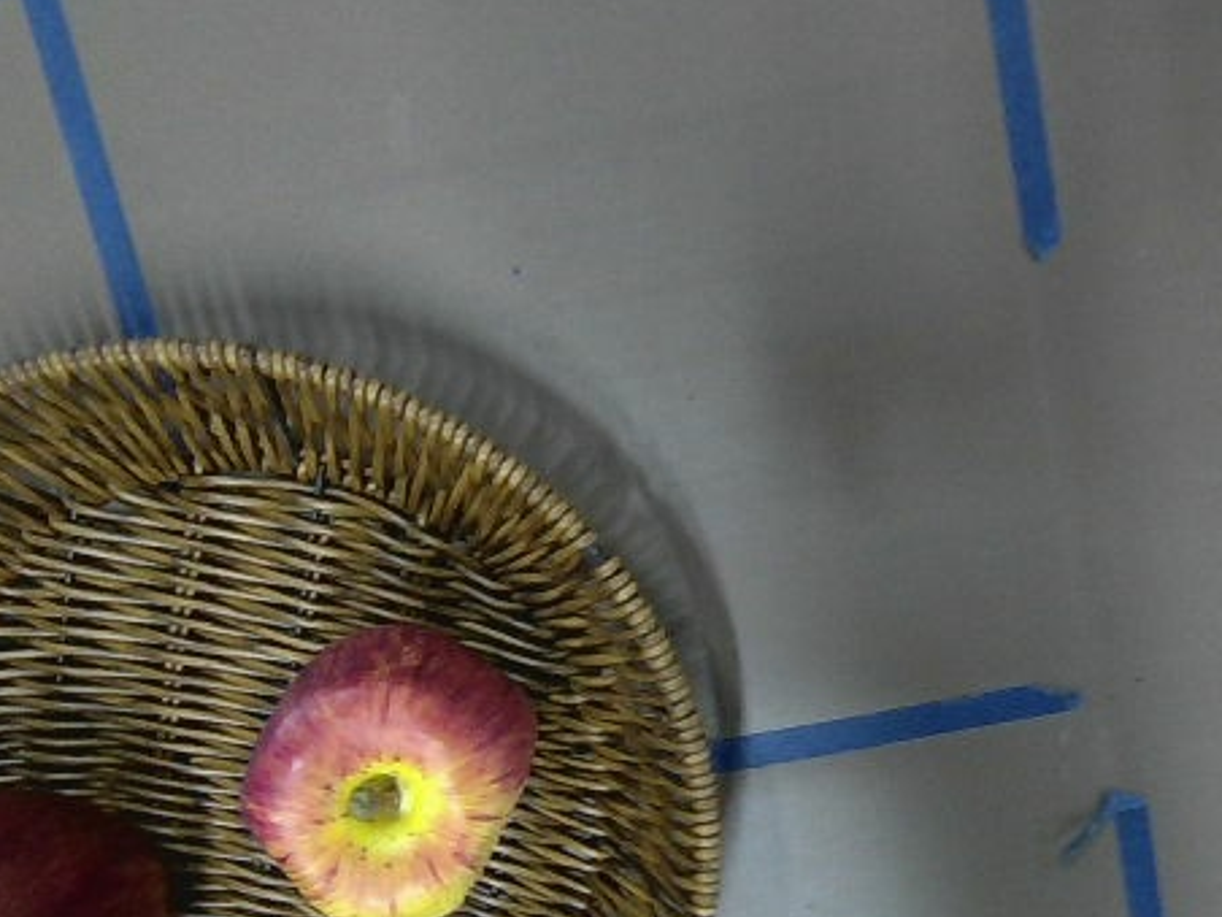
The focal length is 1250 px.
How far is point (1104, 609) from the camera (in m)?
0.35
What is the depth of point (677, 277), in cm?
32.8
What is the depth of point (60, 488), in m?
0.33
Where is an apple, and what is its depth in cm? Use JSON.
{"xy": [393, 758], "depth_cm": 28.5}
